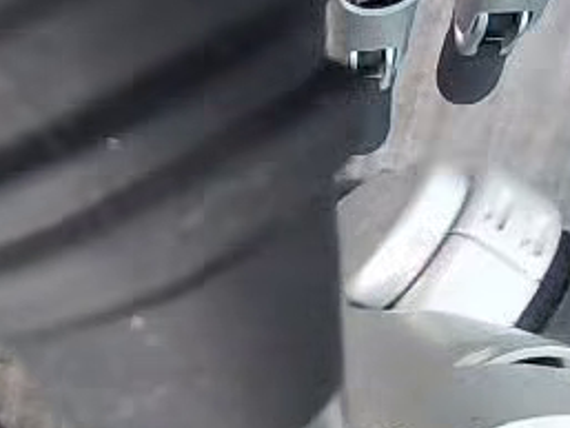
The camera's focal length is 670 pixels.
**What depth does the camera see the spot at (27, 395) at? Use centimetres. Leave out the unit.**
56.5

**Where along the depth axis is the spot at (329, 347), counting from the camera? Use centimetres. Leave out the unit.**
6.3

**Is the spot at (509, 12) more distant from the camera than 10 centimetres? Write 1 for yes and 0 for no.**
1

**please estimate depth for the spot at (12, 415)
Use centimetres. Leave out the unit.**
56.5

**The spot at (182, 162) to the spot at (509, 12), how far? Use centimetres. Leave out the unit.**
14.1

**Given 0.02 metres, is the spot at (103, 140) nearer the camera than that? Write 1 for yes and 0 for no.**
0

